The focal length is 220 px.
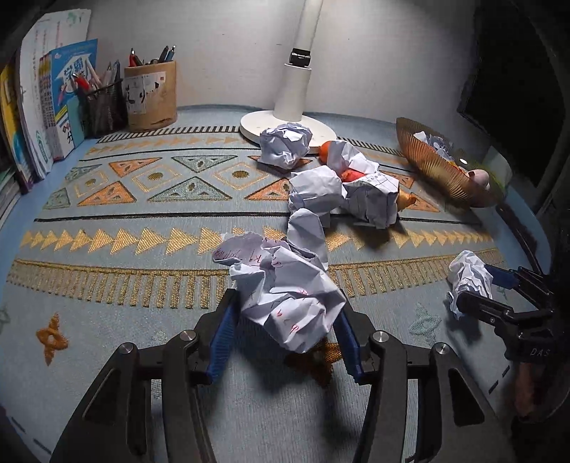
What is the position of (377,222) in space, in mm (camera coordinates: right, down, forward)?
(87, -14, 187)

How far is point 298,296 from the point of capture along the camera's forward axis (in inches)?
3.63

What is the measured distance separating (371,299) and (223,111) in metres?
0.407

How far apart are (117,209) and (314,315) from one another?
0.680 feet

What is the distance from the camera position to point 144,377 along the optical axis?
0.192 ft

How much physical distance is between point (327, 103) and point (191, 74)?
283 millimetres

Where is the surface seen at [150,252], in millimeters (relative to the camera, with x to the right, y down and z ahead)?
(-104, 12, 150)

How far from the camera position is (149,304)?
0.407 feet

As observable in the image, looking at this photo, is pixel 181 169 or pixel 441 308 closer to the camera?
pixel 441 308

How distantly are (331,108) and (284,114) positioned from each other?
140 millimetres

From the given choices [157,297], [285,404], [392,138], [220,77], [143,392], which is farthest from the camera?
[392,138]

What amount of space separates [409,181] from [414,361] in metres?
0.333

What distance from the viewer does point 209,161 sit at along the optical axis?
0.246 meters

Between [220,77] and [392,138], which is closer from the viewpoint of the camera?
[220,77]

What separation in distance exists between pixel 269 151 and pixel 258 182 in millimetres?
40

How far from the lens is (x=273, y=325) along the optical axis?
8.6cm

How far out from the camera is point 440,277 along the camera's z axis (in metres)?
0.185

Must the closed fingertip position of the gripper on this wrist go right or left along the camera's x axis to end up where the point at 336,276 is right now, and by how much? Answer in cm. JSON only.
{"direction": "right", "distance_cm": 4.2}

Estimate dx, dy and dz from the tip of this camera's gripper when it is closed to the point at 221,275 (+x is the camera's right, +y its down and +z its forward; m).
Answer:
(-0.043, -0.008, 0.020)

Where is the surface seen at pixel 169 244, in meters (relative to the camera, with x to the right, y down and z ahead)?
(-0.091, 0.005, 0.159)

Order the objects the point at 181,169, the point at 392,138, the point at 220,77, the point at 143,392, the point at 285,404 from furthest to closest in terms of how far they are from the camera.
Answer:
the point at 392,138 > the point at 220,77 > the point at 181,169 > the point at 285,404 > the point at 143,392

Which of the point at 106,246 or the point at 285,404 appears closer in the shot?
the point at 285,404

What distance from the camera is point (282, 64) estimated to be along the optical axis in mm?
318

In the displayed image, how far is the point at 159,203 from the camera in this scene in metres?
0.187

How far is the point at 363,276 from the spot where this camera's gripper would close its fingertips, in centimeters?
7.8

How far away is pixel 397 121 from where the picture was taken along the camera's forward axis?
325 millimetres

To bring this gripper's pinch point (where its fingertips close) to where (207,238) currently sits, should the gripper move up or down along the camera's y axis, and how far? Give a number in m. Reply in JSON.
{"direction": "up", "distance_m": 0.034}
